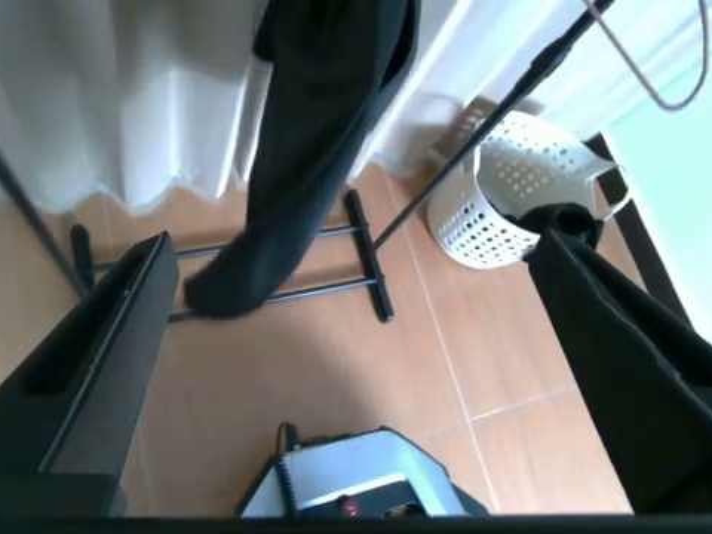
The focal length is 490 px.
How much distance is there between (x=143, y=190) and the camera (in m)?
1.218

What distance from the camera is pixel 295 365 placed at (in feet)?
4.098

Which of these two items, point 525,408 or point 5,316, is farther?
point 525,408

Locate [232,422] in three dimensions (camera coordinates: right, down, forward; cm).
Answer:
(-30.1, 37.6, 115.1)

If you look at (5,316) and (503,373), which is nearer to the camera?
(5,316)

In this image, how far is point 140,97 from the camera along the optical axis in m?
0.937

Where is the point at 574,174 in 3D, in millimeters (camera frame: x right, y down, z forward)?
(624, -266, 1430)

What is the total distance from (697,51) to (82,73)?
159.3cm

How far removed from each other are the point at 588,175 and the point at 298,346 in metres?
0.929

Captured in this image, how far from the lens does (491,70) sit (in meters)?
1.150

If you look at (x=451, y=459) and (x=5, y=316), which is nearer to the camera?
(x=5, y=316)

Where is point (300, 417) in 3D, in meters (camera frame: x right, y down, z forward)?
(-0.141, 0.378, 1.204)

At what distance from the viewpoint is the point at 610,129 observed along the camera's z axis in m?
1.834

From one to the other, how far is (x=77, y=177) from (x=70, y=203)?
0.098m

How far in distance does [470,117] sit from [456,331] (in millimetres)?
603

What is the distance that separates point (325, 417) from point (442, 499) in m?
0.354

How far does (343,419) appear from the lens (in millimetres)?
1235

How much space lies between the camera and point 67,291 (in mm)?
1148

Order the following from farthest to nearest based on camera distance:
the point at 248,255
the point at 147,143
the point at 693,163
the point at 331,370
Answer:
the point at 693,163 → the point at 331,370 → the point at 147,143 → the point at 248,255

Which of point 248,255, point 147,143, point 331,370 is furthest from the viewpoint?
point 331,370

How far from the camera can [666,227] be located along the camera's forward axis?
1.678 m

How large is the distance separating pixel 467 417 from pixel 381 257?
1.664 feet

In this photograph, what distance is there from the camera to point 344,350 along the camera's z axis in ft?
4.274
